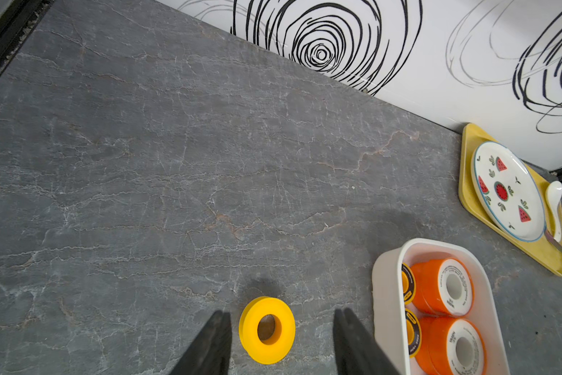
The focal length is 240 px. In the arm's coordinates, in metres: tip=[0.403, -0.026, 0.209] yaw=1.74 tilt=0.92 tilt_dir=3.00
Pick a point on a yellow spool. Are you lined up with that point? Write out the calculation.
Yellow spool: at (268, 352)
Going straight down, the gripper lands at: (215, 300)
Offset right in the image ~ 0.054 m
Offset up in the image ~ -0.046 m
Image right, in the arm's axes = (cos(yaw), sin(yaw)) = (cos(1.74), sin(1.74)) = (-0.168, 0.986)
Image up, in the arm's axes = (-sin(yaw), cos(yaw)) = (-0.986, -0.168)
Move = offset right * image right + offset up * image up = 0.054 * (-0.168, 0.986) + (-0.046) * (-0.986, -0.168) = (0.036, 0.061) m
New position = tip + move = (0.403, -0.026) + (0.036, 0.061) = (0.439, 0.035) m
Length of the move = sqrt(0.036**2 + 0.061**2) = 0.071 m
Lined up (within 0.02 m)? 0.071 >= 0.02, so no
